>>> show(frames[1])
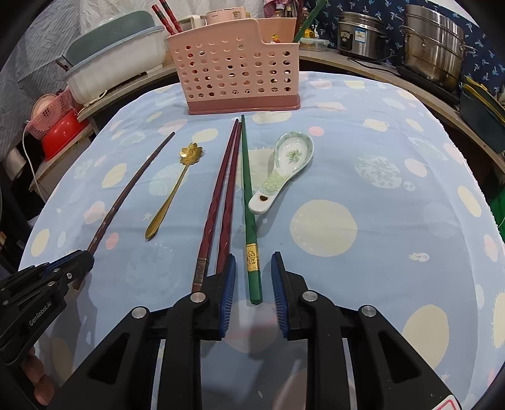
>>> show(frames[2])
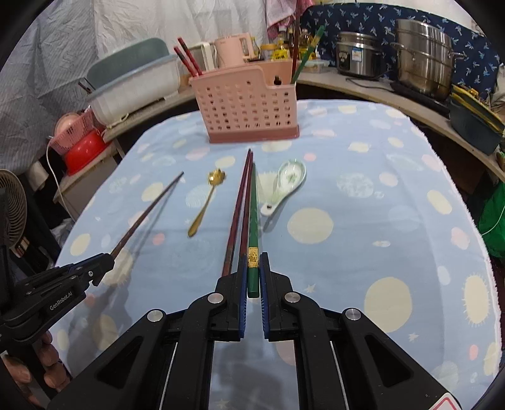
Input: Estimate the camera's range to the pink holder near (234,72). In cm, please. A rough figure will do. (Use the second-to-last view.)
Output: 22 centimeters
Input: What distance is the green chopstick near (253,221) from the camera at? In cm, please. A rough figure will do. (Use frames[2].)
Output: 15 centimeters
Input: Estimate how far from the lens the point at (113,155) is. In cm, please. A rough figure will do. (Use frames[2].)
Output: 59 centimeters
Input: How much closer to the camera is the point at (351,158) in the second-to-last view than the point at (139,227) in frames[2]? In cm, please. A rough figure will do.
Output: 8 centimeters
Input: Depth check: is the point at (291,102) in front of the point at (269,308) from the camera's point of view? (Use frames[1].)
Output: nope
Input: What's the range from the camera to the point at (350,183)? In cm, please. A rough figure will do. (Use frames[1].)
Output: 16 centimeters
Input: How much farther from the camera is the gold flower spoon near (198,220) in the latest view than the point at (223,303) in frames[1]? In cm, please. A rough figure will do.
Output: 17 centimeters
